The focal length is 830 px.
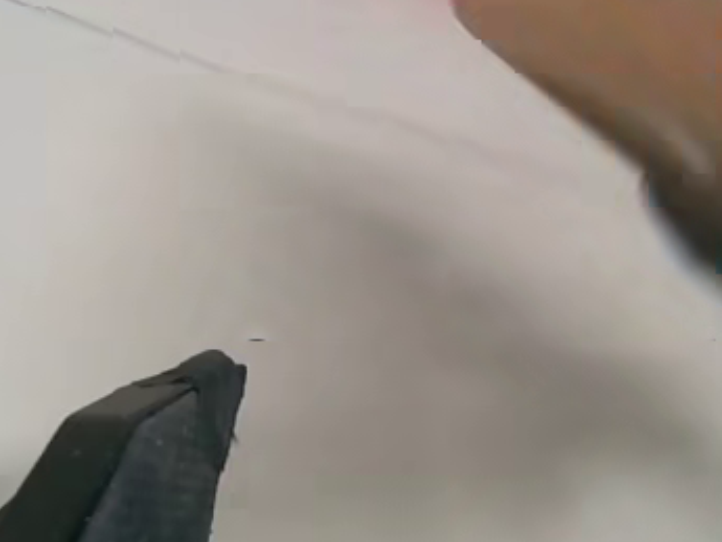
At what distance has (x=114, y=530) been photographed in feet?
0.227

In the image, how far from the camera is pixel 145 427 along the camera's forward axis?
0.078 metres

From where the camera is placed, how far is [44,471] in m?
0.070

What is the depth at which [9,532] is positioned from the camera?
0.065 m

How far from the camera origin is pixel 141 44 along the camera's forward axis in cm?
30.6

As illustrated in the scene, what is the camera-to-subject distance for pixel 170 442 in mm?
84

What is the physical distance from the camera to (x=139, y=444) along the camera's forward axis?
0.248 feet

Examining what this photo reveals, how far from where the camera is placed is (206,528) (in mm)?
95
